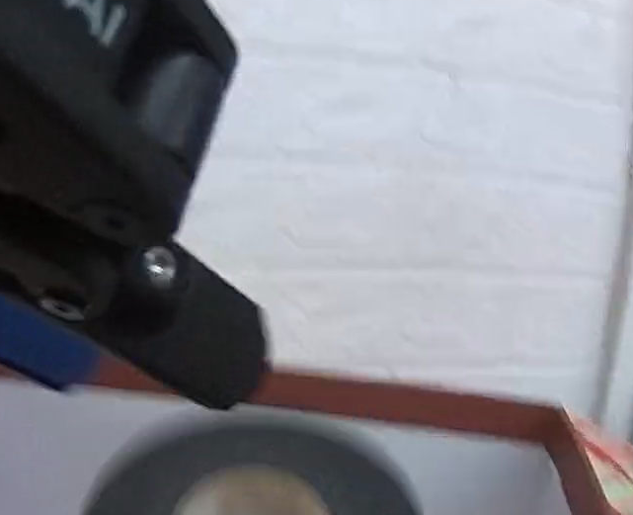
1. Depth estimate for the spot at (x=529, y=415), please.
10 in.
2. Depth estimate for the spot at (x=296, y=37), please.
18 in.
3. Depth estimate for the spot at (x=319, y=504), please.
5 in.
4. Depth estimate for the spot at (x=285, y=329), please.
20 in.
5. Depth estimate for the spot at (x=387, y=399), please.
10 in.
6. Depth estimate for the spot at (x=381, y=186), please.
20 in.
